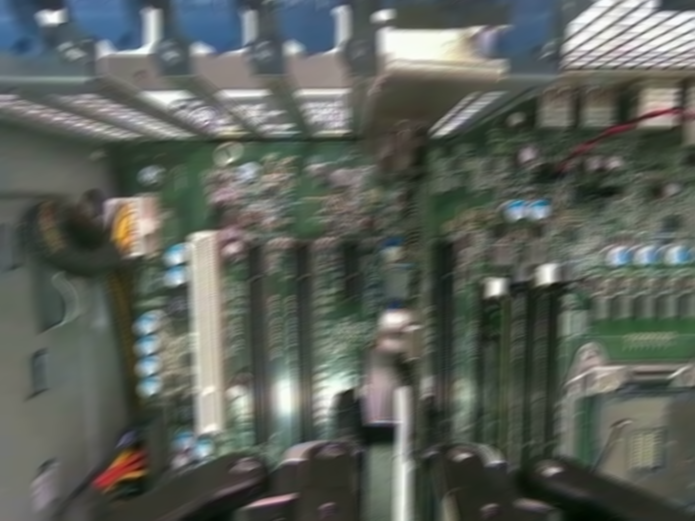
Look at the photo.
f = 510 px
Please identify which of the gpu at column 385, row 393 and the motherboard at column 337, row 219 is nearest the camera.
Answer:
The gpu
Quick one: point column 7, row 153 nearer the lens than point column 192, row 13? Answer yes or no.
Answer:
No
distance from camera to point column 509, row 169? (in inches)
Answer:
9 inches
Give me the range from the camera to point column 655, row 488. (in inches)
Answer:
9 inches
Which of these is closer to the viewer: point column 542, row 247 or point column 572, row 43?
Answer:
Point column 572, row 43
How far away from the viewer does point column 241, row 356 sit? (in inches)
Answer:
9 inches
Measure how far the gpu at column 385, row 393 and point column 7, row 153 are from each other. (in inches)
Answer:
5 inches
